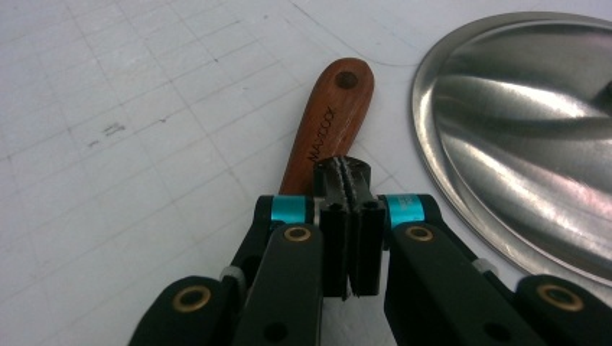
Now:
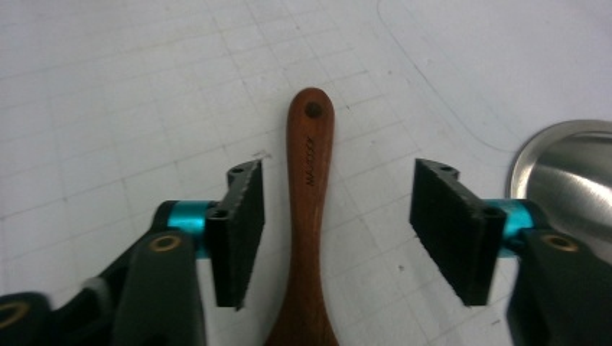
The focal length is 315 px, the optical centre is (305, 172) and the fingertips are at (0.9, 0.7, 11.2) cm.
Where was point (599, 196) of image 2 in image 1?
[513, 91]
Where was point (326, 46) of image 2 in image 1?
[194, 8]
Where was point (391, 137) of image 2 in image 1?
[267, 79]
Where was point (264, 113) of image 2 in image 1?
[119, 85]
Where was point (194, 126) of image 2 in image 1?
[35, 115]
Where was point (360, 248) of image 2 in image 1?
[229, 205]
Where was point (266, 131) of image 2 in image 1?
[120, 104]
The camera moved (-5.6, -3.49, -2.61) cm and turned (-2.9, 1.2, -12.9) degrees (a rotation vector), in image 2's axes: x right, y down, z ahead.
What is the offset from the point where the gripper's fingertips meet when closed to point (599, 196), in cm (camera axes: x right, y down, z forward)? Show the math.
In image 1: (513, 91)
Lens distortion: small
Corrected for the turn = (513, 91) rotated by (2.9, -1.2, 12.9) degrees = (520, 123)
Parallax in x = 520 - 599 = -79 px
Pixels from centre = 520 - 305 = 215 px
Depth = (focal length × move right - pixels from centre × move ahead) / parallax = (315 × (-5.6) - 215 × (-2.61)) / (-79) = (-1764 - (-561.15)) / (-79) = -1202.85 / (-79) = 15.2 cm
Right of the camera = (x - centre x) × depth / focal length = (599 - 305) × 15.2 / 315 = 14.2 cm
Down from the camera = (y - centre y) × depth / focal length = (196 - 172) × 15.2 / 315 = 1.2 cm
Offset = (right, down, depth) - fingertips = (14.2, 1.2, 15.2) - (0.9, 0.7, 11.2) = (13.3, 0.5, 4.0) cm
Would closing now pinch that exact spot? no
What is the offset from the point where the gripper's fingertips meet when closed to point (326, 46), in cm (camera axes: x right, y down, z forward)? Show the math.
In image 1: (194, 8)
Lens distortion: small
Corrected for the turn = (194, 8) rotated by (2.9, -1.2, 12.9) degrees = (226, -36)
Parallax in x = 226 - 326 = -100 px
Pixels from centre = 226 - 305 = -79 px
Depth = (focal length × move right - pixels from centre × move ahead) / parallax = (315 × (-5.6) - (-79) × (-2.61)) / (-100) = (-1764 - 206.19) / (-100) = -1970.19 / (-100) = 19.7 cm
Right of the camera = (x - centre x) × depth / focal length = (326 - 305) × 19.7 / 315 = 1.3 cm
Down from the camera = (y - centre y) × depth / focal length = (46 - 172) × 19.7 / 315 = -7.9 cm
Offset = (right, down, depth) - fingertips = (1.3, -7.9, 19.7) - (0.9, 0.7, 11.2) = (0.4, -8.6, 8.5) cm
Would closing now pinch that exact spot? no
